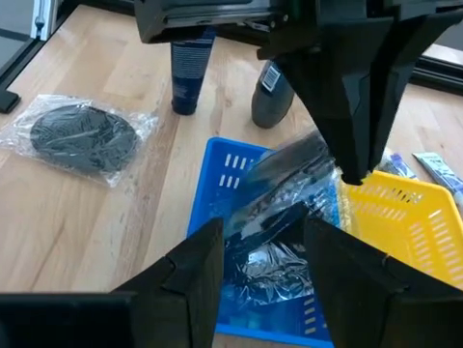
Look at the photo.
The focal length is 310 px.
Is the puff near 280,208 right of the gripper or left of it? Answer in a sentence. Answer: Compared with the jaws, the puff near 280,208 is off to the right.
Would the gripper still be short of the puff near 280,208 after advancing 10cm in the direction it points? True or false? Answer: False.
